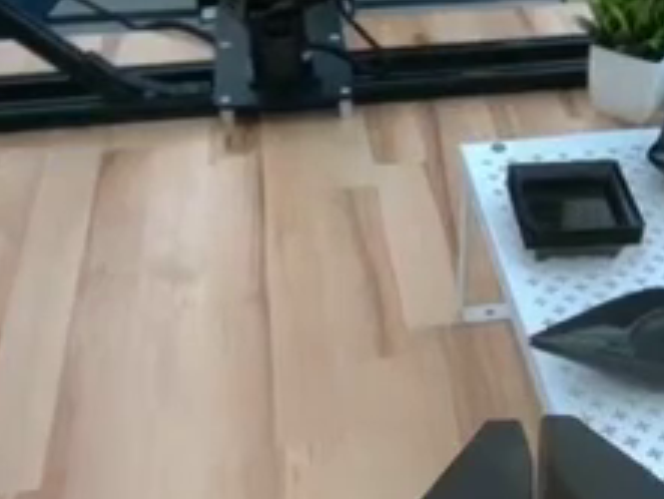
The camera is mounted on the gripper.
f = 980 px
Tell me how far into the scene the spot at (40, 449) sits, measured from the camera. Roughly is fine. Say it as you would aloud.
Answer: sixty-one centimetres
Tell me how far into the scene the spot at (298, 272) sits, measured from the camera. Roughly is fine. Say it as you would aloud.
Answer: seventy-three centimetres
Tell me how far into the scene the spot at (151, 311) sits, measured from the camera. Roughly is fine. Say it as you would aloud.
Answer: seventy-one centimetres
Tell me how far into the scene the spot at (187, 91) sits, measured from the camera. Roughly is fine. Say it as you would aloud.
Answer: ninety centimetres
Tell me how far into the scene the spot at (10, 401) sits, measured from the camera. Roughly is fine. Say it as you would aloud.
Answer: sixty-five centimetres
